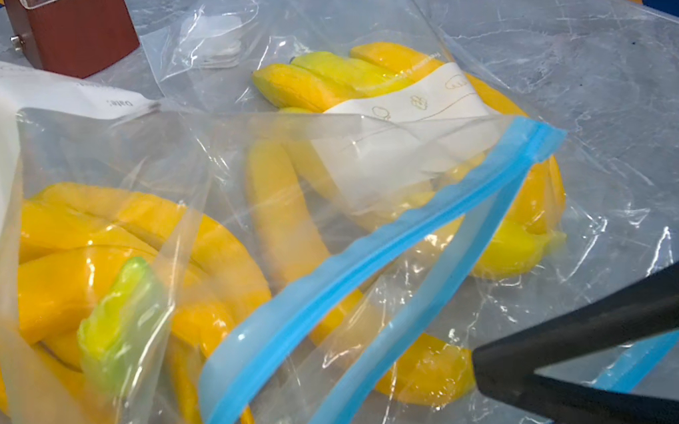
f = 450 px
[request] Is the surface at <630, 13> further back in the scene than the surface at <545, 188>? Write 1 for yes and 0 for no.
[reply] 1
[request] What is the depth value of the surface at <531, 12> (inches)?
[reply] 18.5
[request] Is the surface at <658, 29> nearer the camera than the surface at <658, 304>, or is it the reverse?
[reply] surface at <658, 304>
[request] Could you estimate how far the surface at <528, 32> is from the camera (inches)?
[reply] 17.7
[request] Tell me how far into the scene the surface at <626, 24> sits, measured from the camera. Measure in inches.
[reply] 18.4
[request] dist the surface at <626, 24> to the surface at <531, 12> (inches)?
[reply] 2.9
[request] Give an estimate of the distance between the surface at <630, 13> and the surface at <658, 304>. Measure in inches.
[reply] 16.5
